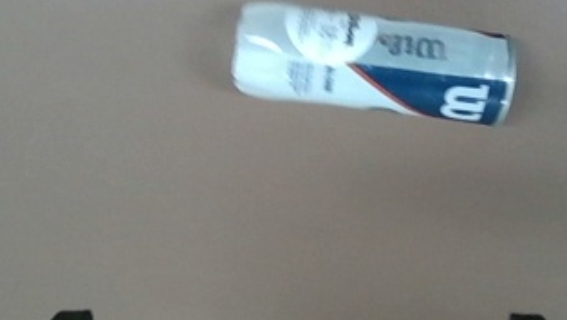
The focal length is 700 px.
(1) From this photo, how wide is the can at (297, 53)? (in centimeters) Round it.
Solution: Looks like 7 cm.
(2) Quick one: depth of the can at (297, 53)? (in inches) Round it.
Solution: Maybe 21 in.
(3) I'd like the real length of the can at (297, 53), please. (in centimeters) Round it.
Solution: About 21 cm.
